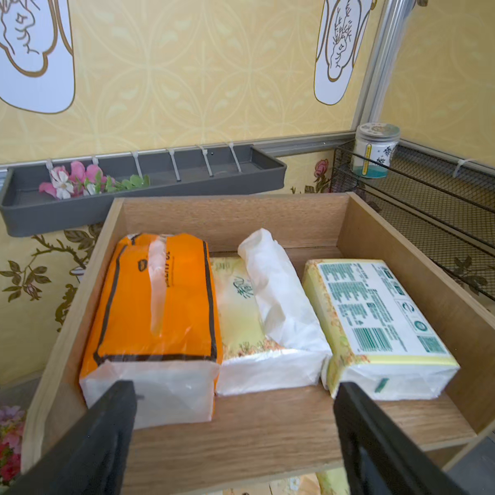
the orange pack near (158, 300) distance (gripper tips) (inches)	5.1
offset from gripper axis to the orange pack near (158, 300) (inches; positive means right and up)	-2.1, -1.8
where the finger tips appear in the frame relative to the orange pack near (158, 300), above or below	below
